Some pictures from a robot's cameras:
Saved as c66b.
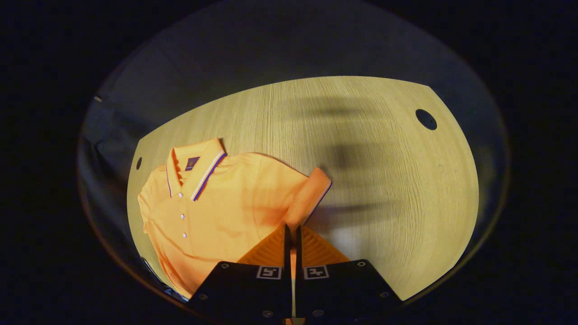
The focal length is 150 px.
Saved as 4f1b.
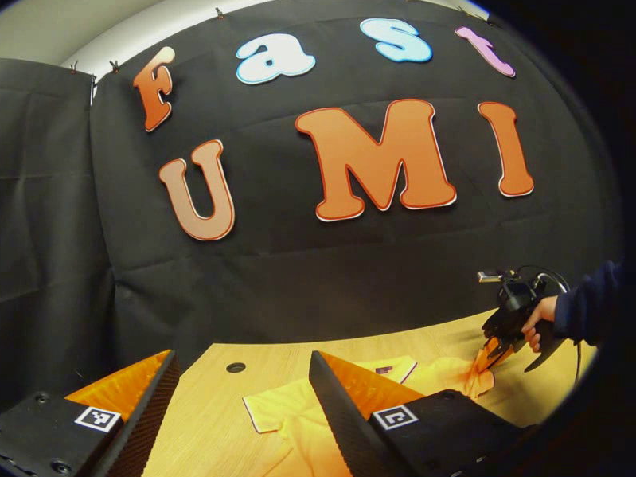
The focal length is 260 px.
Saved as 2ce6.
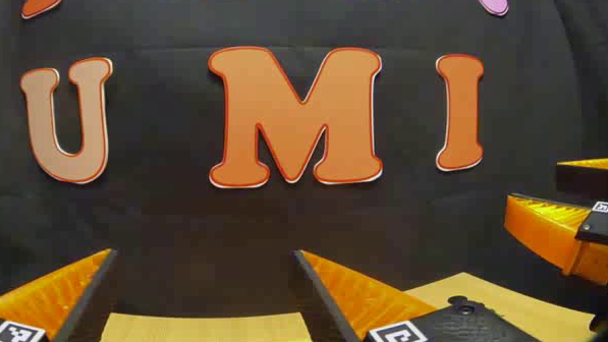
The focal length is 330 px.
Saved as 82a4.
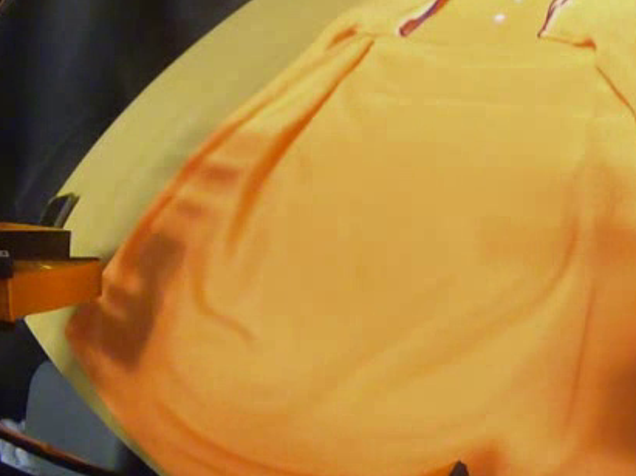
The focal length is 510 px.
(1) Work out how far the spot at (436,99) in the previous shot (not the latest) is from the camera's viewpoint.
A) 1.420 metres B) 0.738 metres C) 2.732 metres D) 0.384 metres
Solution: B
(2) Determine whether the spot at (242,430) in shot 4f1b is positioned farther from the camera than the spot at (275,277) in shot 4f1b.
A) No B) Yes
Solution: A
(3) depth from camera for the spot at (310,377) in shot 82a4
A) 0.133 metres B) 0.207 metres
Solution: B
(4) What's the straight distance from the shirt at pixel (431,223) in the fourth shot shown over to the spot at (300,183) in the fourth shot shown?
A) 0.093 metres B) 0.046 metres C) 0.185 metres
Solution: A
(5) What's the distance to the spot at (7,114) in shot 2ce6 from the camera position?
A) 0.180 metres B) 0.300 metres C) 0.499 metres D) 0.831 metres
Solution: C
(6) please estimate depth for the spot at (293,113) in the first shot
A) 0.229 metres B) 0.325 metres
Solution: A
